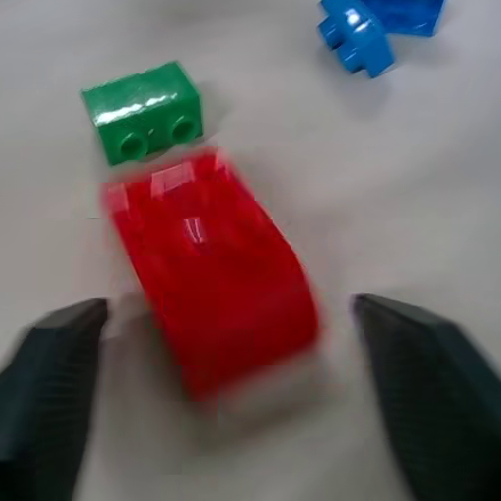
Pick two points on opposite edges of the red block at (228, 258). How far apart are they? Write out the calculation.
Actual span ≈ 3.1 cm
Endpoints: (146, 296), (282, 235)
Apparent span = √((282 − 146)² + (296 − 235)²) = 149 px
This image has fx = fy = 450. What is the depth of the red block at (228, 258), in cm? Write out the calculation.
Distance from the camera = focal length × actual span / apparent span = 450 × 3.1 / 149 = 9.4 cm
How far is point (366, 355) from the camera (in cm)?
9.7
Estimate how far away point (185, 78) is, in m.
0.13
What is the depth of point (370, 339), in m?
0.10
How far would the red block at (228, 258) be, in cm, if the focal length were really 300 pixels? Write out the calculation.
Distance from the camera = focal length × actual span / apparent span = 300 × 3.1 / 149 = 6.2 cm
